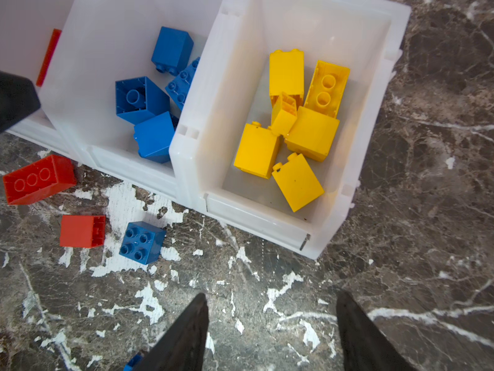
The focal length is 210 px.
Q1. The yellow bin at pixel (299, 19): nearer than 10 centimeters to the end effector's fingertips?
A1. nope

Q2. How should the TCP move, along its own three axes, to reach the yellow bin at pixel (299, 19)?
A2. right by 2.6 centimeters, up by 12.4 centimeters and forward by 14.4 centimeters

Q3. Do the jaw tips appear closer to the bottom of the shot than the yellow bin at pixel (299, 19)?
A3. yep

